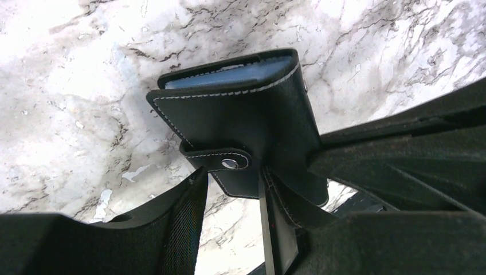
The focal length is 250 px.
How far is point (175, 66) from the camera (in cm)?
15.1
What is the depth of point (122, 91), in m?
0.14
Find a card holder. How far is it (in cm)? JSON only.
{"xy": [231, 103], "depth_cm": 10.6}
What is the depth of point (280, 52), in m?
0.10
